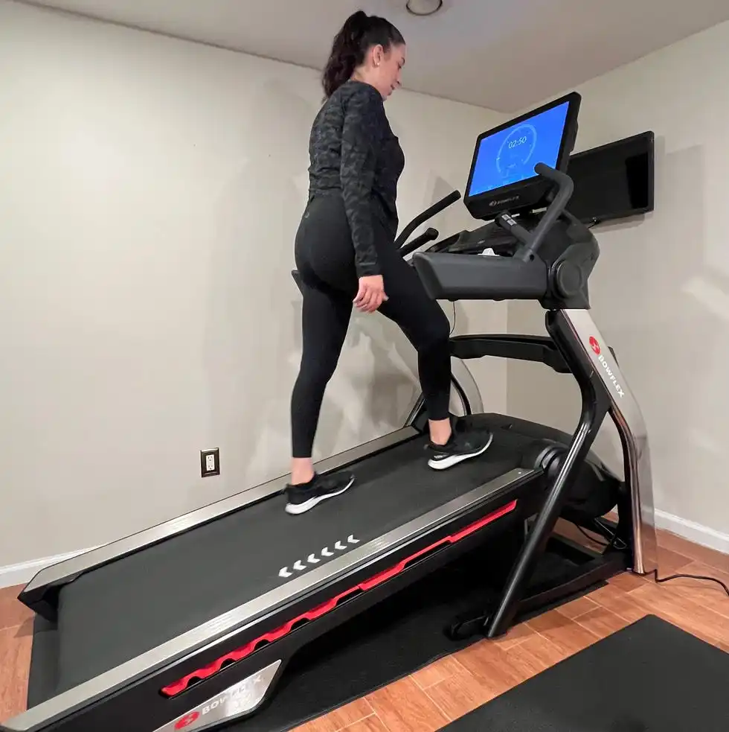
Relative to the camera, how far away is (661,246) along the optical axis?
2.29 metres

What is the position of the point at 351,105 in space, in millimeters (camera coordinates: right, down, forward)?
(-38, -753, 1582)

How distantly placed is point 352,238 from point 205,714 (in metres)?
1.28

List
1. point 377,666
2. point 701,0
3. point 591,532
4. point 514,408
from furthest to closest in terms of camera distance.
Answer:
point 514,408, point 591,532, point 701,0, point 377,666

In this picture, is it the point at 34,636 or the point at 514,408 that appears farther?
the point at 514,408

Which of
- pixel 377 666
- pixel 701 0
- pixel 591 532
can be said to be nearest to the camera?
pixel 377 666

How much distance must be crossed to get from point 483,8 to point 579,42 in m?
0.50

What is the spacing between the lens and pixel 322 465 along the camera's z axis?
209 centimetres

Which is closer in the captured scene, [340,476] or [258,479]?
[340,476]

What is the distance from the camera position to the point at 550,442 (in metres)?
1.81

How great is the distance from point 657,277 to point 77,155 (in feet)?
7.75

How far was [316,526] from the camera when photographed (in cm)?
167

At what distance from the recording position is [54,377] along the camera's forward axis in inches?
81.6

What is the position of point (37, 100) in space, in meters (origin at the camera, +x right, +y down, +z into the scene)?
(-1.17, -0.95, 1.97)

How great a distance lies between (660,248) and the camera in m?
2.29

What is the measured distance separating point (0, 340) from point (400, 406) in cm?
173

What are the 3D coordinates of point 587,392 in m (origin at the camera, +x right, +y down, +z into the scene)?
(0.71, 0.08, 1.74)

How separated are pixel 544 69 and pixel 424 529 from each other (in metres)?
2.10

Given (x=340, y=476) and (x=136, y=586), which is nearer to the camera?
(x=136, y=586)

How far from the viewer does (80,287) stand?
209cm

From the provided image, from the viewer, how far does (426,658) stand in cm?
154

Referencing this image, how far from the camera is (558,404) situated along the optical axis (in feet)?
9.27

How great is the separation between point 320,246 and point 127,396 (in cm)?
109
